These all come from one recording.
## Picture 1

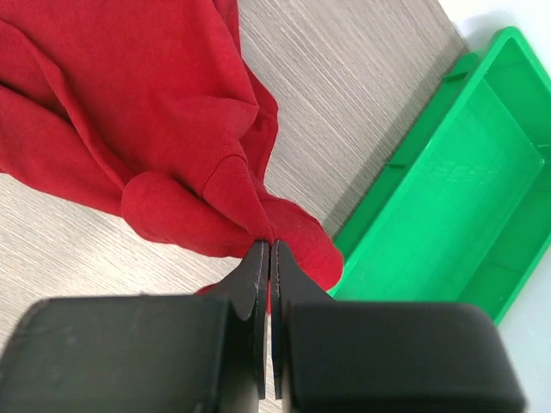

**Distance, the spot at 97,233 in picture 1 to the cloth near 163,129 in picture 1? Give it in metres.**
0.120 m

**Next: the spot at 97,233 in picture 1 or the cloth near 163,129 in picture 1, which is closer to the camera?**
the cloth near 163,129 in picture 1

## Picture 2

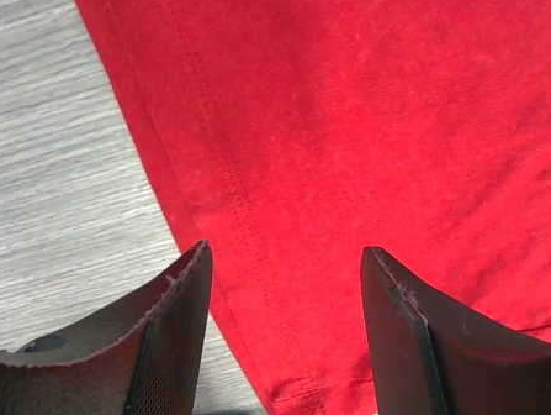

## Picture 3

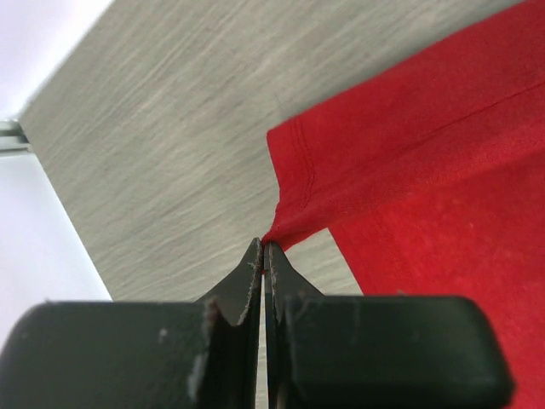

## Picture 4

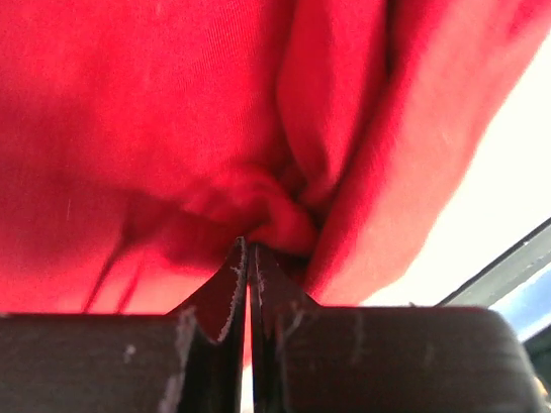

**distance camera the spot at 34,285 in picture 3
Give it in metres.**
0.348 m

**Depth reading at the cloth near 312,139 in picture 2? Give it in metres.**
0.194 m

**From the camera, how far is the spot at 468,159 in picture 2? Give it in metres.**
0.199 m

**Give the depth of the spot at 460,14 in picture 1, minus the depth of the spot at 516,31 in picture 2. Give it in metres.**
0.215 m

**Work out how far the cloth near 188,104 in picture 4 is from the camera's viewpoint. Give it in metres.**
0.118 m

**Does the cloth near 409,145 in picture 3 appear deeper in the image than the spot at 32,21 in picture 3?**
no

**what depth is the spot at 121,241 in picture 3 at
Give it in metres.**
0.323 m

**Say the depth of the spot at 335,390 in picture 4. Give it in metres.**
0.031 m

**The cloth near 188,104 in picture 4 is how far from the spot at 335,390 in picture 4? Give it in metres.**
0.103 m

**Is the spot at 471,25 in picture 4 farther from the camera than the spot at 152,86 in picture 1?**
no

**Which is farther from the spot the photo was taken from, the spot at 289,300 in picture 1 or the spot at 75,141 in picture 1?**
the spot at 75,141 in picture 1

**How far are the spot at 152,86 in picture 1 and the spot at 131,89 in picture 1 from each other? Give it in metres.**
0.016 m

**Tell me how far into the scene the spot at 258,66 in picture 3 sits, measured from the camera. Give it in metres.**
0.224 m

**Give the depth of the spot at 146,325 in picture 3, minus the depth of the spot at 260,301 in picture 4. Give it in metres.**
-0.056 m

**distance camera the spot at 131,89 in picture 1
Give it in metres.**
0.274 m

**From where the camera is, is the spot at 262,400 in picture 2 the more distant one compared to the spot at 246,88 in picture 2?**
yes

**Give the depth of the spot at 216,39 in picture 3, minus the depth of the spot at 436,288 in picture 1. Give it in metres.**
-0.223 m

